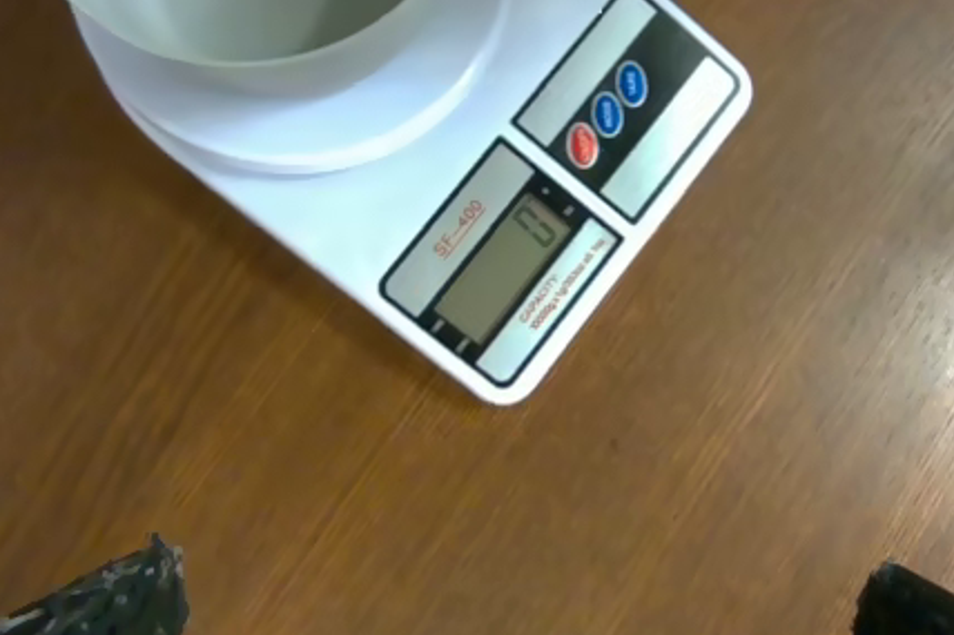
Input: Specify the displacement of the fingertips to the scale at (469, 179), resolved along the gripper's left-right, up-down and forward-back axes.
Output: 21 millimeters left, 14 millimeters up and 174 millimeters forward to get there.
